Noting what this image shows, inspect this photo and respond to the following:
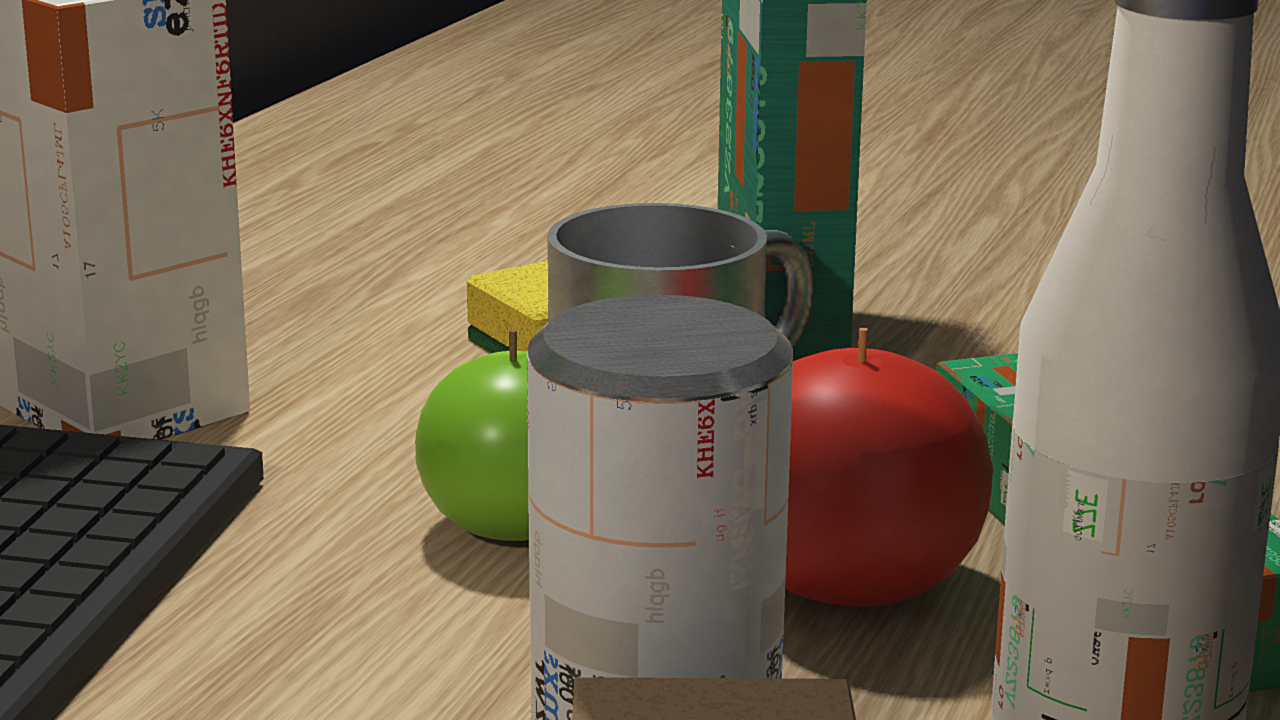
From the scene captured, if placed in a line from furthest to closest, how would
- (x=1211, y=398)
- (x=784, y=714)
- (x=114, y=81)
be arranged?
(x=114, y=81)
(x=784, y=714)
(x=1211, y=398)

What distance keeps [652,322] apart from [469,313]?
0.336 meters

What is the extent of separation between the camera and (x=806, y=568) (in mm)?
645

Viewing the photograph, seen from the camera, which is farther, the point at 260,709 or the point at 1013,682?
the point at 260,709

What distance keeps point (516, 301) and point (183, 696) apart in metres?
0.271

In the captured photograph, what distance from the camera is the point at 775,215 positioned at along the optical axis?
2.668ft

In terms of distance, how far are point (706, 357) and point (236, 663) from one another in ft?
0.630

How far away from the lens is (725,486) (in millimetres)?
529

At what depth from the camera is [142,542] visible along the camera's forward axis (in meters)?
0.680

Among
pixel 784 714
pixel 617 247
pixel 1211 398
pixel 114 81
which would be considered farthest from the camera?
pixel 617 247

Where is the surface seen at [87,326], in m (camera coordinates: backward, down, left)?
(-0.755, -0.011, 0.189)

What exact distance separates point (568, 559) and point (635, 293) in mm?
204

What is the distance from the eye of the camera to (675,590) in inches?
21.06

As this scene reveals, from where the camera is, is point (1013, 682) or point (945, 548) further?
point (945, 548)

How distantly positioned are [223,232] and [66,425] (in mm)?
88

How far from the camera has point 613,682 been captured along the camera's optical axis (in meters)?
0.524

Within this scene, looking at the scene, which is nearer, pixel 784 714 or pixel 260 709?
pixel 784 714

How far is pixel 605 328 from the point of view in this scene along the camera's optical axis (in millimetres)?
549

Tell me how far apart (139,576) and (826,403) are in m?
0.212

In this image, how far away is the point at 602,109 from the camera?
1.231 meters

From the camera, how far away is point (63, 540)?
0.674 meters

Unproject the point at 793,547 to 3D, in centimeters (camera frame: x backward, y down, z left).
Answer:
(-64.3, 5.5, -4.5)

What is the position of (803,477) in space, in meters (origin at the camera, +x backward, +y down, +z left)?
(-0.636, 0.034, -0.047)
